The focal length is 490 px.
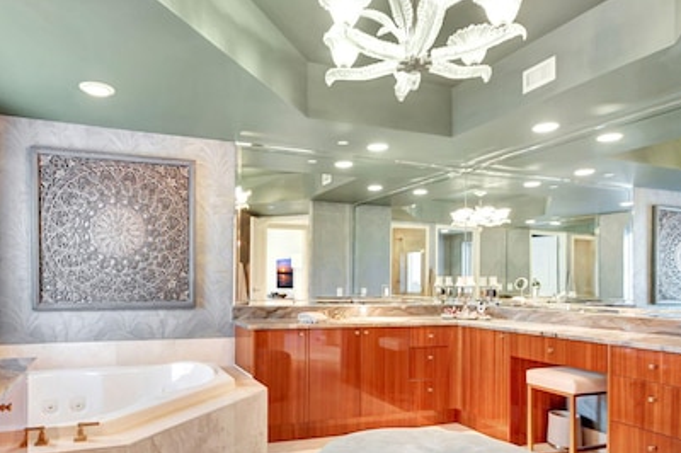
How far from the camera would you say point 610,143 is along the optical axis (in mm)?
3591

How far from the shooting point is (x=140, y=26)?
203 cm

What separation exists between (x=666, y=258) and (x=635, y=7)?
1502mm

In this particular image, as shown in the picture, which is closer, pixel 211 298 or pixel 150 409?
pixel 150 409

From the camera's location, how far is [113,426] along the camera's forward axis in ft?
6.48

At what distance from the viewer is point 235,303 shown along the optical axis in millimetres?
3762

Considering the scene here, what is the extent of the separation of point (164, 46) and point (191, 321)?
2.09 meters

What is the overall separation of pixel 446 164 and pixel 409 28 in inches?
99.1

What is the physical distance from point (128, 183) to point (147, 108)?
2.20 feet

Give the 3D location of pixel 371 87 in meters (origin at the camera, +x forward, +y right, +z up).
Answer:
(3.49, 0.20, 0.96)

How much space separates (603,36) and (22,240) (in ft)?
12.2

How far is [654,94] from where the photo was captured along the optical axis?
296cm

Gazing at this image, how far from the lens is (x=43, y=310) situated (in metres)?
3.17

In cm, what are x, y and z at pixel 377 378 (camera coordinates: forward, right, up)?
(364, 26, -114)

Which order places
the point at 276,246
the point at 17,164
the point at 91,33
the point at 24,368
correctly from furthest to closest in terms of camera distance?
the point at 276,246 → the point at 17,164 → the point at 91,33 → the point at 24,368

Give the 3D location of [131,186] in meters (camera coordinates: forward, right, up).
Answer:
(3.45, -1.53, 0.29)

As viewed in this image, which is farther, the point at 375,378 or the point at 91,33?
the point at 375,378

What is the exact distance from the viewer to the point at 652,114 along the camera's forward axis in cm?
316

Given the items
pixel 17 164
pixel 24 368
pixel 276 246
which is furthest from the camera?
pixel 276 246

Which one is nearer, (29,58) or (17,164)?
(29,58)

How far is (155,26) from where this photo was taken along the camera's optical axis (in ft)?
6.68

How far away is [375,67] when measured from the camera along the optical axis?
2277 mm

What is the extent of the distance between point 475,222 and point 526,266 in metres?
0.57
